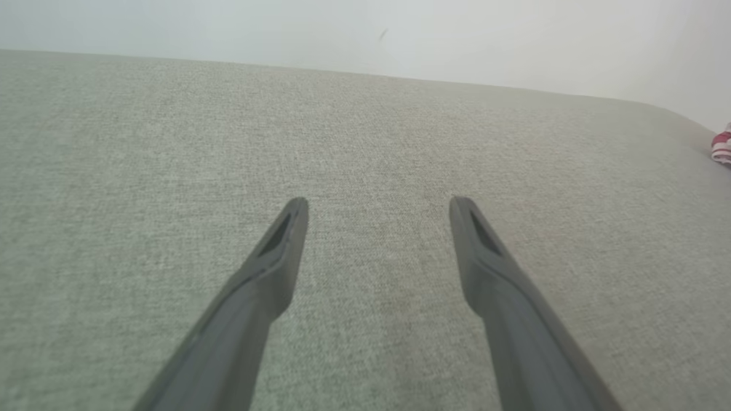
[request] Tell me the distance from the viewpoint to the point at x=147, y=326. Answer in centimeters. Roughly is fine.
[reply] 11 centimeters.
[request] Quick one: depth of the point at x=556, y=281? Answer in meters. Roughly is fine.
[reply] 0.15 meters.
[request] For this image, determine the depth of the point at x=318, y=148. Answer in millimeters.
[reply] 192 millimeters.
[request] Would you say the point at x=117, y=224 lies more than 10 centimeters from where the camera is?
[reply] Yes.
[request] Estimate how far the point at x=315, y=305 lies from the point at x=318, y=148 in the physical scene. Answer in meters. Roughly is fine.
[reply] 0.10 meters.
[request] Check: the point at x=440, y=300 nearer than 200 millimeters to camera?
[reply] Yes.
